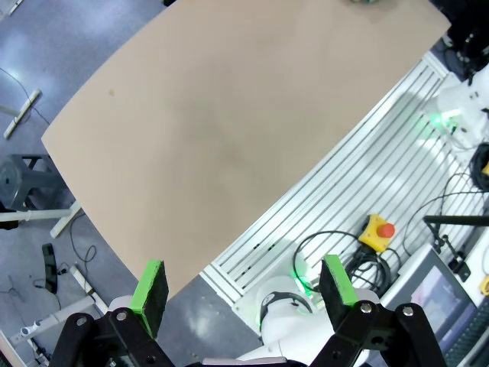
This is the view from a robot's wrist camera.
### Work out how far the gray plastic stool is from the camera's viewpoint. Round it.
119cm

